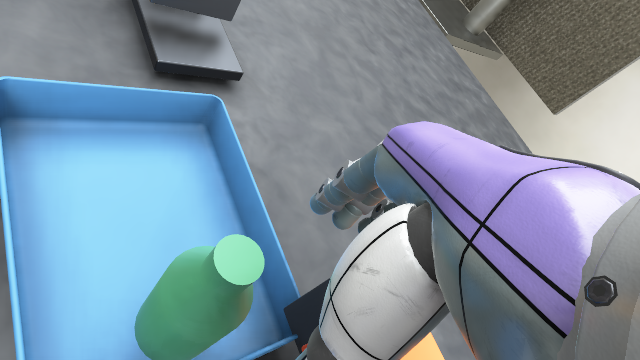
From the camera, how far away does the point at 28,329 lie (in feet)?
0.685

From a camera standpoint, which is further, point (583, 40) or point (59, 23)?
point (583, 40)

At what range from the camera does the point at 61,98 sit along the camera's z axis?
0.268 meters

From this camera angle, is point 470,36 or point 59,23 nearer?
point 59,23

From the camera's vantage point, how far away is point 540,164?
0.240ft

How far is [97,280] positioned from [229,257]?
0.485 feet

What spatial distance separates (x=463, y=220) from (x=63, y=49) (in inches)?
15.23

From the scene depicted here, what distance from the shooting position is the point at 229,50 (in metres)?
0.422

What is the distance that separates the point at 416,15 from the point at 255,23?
625 mm

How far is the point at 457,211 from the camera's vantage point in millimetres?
75

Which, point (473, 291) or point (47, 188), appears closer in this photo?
point (473, 291)

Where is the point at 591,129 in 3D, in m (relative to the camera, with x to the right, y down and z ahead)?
(1.090, -0.203, 1.472)

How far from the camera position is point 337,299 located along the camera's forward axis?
9.7 cm

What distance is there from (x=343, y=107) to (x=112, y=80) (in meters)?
0.299

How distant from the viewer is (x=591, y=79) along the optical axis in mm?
1149

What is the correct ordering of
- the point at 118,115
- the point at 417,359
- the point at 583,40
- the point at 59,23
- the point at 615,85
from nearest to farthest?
the point at 417,359
the point at 118,115
the point at 59,23
the point at 583,40
the point at 615,85

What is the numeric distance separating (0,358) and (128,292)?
0.069 metres

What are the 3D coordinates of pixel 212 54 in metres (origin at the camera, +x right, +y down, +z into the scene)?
(-0.118, -0.137, 0.402)

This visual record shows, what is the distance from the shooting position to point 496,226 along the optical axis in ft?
0.218

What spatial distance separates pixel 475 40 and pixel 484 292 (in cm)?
138.1

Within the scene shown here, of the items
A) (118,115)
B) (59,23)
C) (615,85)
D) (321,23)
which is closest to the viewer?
(118,115)

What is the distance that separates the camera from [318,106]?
50.2 cm

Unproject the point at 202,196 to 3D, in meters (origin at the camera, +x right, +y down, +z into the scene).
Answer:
(-0.102, 0.014, 0.319)
